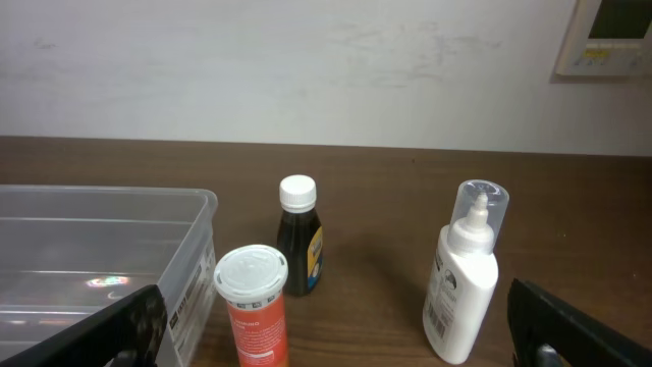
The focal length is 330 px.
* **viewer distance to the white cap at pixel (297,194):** 10.3 inches
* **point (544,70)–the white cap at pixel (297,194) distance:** 19.8 inches
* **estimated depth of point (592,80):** 20.9 inches
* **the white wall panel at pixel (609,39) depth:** 19.3 inches
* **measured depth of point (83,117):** 24.7 inches
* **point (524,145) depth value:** 23.5 inches
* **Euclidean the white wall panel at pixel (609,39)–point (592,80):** 2.5 inches
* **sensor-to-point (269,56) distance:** 21.9 inches
